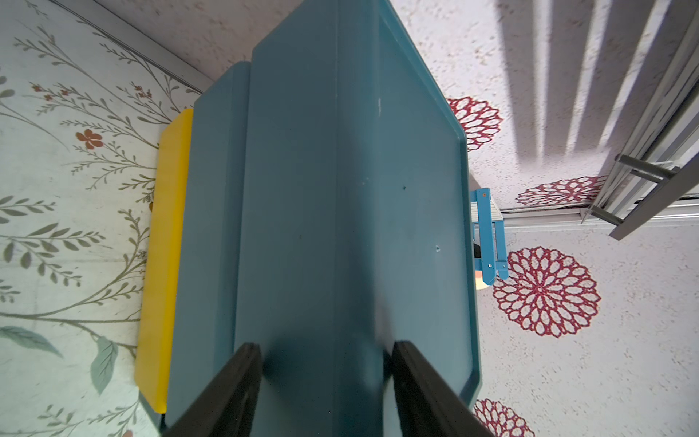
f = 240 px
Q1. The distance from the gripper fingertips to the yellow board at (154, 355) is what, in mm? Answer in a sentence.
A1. The yellow board at (154, 355) lies roughly 149 mm from the fingertips.

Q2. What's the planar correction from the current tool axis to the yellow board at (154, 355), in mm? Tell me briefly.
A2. Go 123 mm to the left and 69 mm down.

